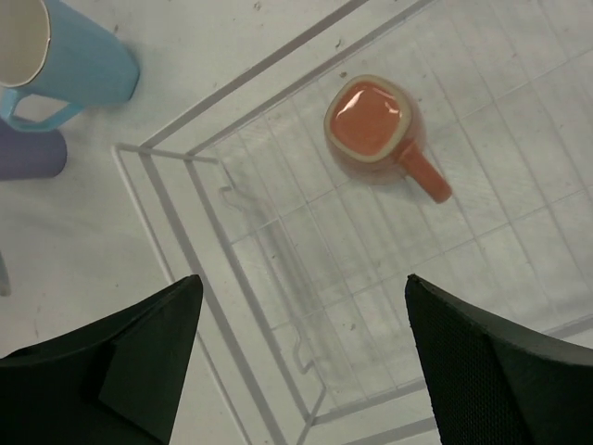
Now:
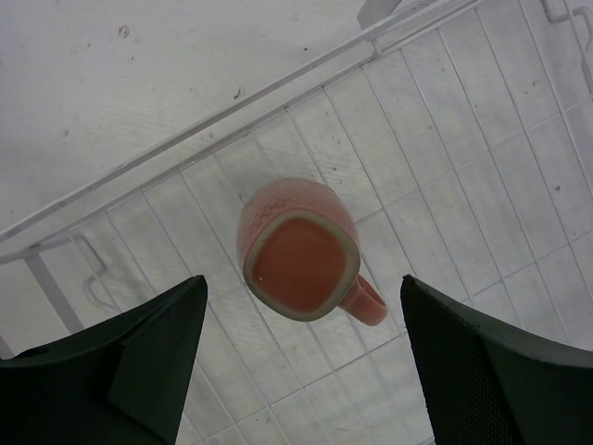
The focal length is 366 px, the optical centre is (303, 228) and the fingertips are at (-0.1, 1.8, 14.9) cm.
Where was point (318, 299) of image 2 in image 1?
[378, 145]
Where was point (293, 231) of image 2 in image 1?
[360, 92]
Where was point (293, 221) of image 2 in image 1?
[360, 84]
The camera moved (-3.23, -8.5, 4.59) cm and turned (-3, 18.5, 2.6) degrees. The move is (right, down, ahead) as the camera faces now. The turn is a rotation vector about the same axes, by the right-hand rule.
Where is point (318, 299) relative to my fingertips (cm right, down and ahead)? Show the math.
Same point in image 1: (378, 145)
Lens distortion: small
Without the rotation = (378, 145) rotated by (3, -18.5, -2.6) degrees = (254, 125)
Disparity in y = 125 - 299 = -174 px
Pixels from centre = 125 - 228 = -103 px
Depth = (focal length · move down - pixels from centre · move ahead) / disparity = (366 · (-8.5) - (-103) · 4.59) / (-174) = (-3111 - (-472.77)) / (-174) = -2638.23 / (-174) = 15.2 cm
Right of the camera = (x - centre x) · depth / focal length = (318 - 303) · 15.2 / 366 = 0.6 cm
Down from the camera = (y - centre y) · depth / focal length = (299 - 228) · 15.2 / 366 = 2.9 cm
Offset = (right, down, depth) - fingertips = (0.6, 2.9, 15.2) - (-0.1, 1.8, 14.9) = (0.7, 1.1, 0.3) cm
Between the fingers? yes
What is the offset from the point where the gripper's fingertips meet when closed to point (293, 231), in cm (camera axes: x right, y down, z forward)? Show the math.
Same point in image 1: (360, 92)
Lens distortion: small
Without the rotation = (360, 92) rotated by (3, -18.5, -2.6) degrees = (234, 69)
Disparity in y = 69 - 231 = -162 px
Pixels from centre = 69 - 228 = -159 px
Depth = (focal length · move down - pixels from centre · move ahead) / disparity = (366 · (-8.5) - (-159) · 4.59) / (-162) = (-3111 - (-729.81)) / (-162) = -2381.19 / (-162) = 14.7 cm
Right of the camera = (x - centre x) · depth / focal length = (293 - 303) · 14.7 / 366 = -0.4 cm
Down from the camera = (y - centre y) · depth / focal length = (231 - 228) · 14.7 / 366 = 0.1 cm
Offset = (right, down, depth) - fingertips = (-0.4, 0.1, 14.7) - (-0.1, 1.8, 14.9) = (-0.3, -1.7, -0.2) cm
Between the fingers? maybe
